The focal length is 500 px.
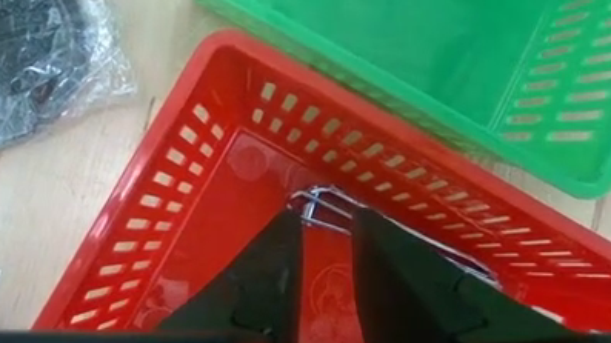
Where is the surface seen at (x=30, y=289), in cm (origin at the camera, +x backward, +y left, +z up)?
(-16.8, 9.4, -4.0)

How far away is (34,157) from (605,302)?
19.2 cm

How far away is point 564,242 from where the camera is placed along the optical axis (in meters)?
0.14

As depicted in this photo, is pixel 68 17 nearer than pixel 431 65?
Yes

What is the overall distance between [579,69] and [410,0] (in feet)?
0.21

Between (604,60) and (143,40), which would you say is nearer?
(604,60)

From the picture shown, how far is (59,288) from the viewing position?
118 mm

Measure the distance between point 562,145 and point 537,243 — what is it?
1.26 inches

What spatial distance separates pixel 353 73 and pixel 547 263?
0.09m

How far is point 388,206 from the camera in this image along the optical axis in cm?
18.1

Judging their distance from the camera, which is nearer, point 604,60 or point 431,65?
point 604,60

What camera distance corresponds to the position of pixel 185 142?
13.8 cm

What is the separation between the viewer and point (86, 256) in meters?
0.12

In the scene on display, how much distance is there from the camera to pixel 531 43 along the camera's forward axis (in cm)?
19.7

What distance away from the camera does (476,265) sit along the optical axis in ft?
0.60

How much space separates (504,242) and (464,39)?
0.08 metres

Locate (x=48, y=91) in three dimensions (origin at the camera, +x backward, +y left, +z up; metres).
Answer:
(-0.165, 0.088, 0.027)

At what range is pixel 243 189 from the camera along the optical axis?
0.18 meters

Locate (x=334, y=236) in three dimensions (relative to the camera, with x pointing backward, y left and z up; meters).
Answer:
(-0.183, -0.010, -0.023)

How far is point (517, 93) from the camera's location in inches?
7.56

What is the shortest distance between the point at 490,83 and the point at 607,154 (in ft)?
0.21
